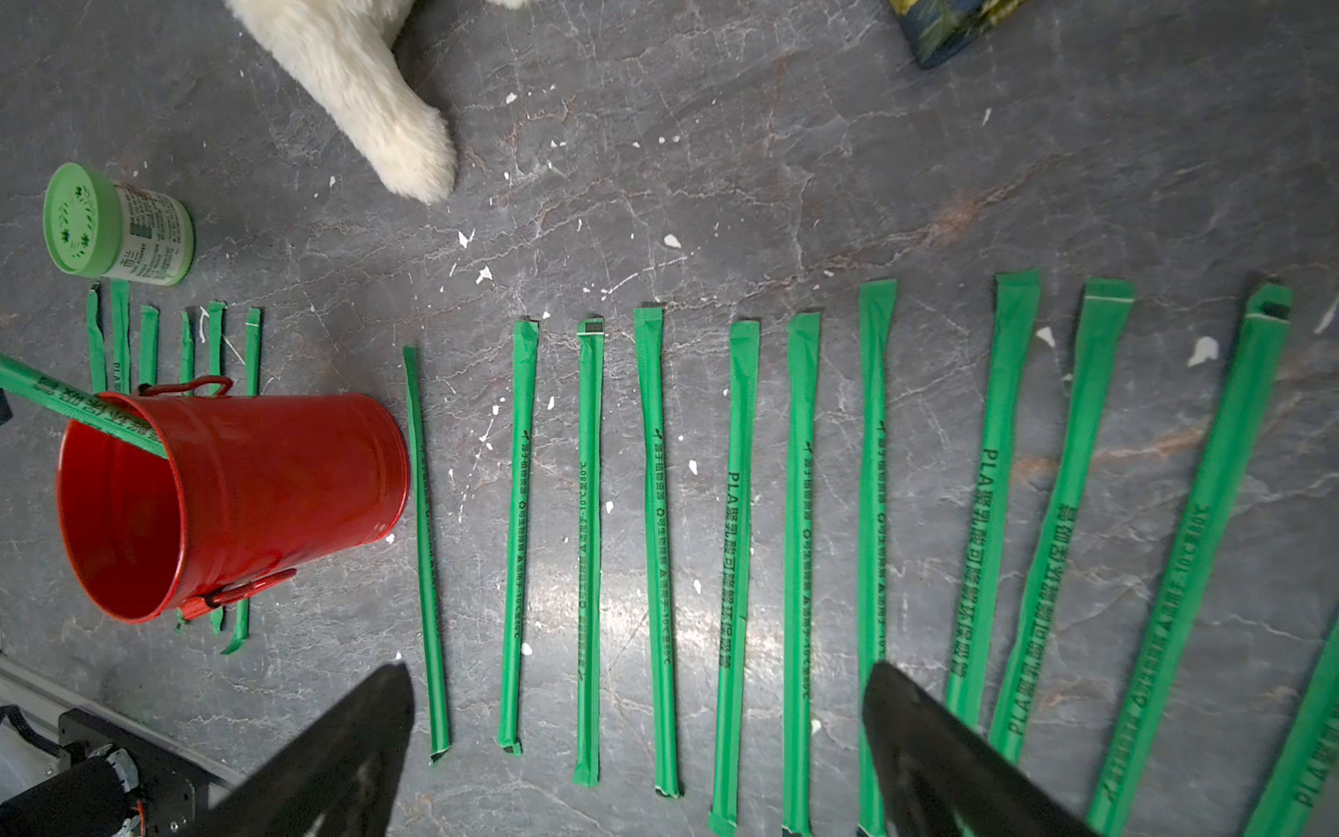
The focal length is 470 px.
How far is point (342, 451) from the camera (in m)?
0.256
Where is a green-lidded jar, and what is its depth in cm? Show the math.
Position in the image: (118, 231)
Edges: (101, 276), (133, 186)
Span in pixels = sqrt((133 - 101)**2 + (276 - 186)**2) = 96 px
True span ~ 6.1 cm
Distance = focal length * true span / span in pixels = 470 * 6.1 / 96 = 29.9 cm
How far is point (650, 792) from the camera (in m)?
0.251
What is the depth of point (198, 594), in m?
0.201
